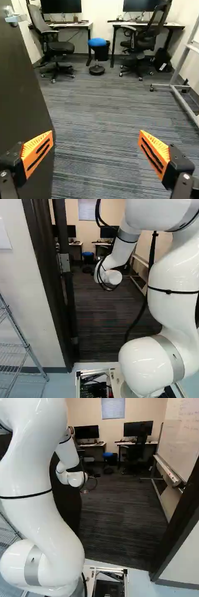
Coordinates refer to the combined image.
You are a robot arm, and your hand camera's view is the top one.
- Need to know how much deeper the surface at 161,47 is than the surface at 189,23. (in m)
- 0.76m
- Who's farther from the camera here, the surface at 134,104 or the surface at 68,175?
- the surface at 134,104
- I want to know how far the surface at 125,197 is from the camera. (in m)
- 0.79m
- So how far away from us is the surface at 102,198 in this picture? (in m)
- 0.78m
